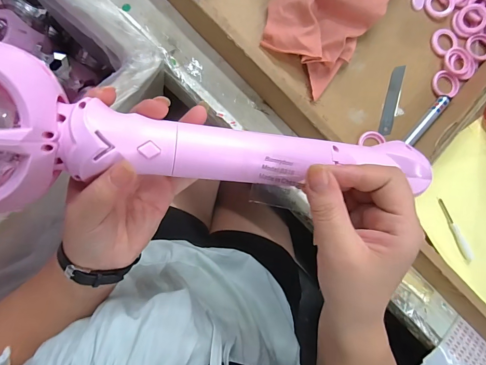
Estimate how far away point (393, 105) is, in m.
0.414
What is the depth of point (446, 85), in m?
0.421
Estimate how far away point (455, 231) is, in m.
0.406
